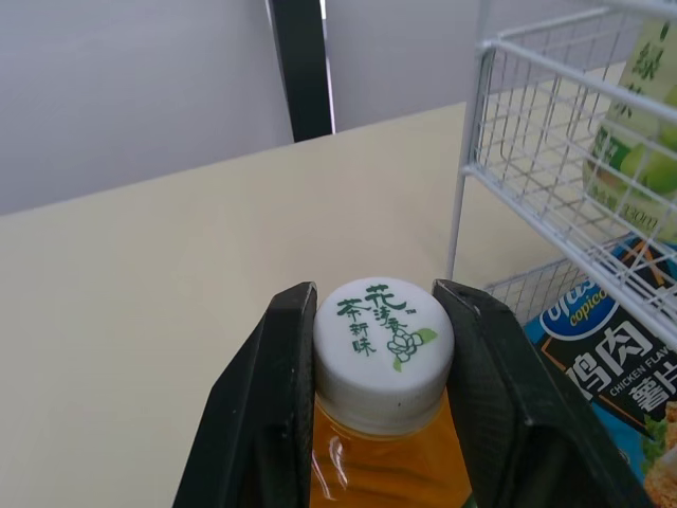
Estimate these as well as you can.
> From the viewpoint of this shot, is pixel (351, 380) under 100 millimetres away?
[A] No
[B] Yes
[B]
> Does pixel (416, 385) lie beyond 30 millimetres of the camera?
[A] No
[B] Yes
[B]
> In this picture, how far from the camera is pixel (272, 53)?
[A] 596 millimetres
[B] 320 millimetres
[A]
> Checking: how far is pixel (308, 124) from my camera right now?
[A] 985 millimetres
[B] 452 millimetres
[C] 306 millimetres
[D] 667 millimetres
[D]
